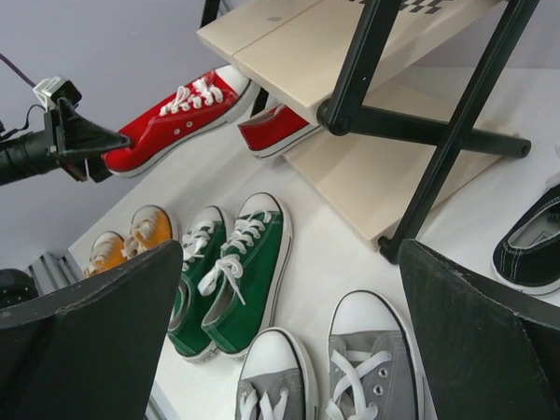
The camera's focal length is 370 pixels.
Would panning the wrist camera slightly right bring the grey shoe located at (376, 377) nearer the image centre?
Yes.
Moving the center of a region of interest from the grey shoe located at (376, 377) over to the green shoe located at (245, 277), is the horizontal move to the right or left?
Left.
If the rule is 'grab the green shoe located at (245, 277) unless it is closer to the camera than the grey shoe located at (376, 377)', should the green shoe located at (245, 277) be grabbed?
Yes.
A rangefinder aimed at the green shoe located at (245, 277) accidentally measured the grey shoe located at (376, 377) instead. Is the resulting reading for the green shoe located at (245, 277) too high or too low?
Too low.
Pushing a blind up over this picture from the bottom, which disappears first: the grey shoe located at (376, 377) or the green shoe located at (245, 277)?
The grey shoe.
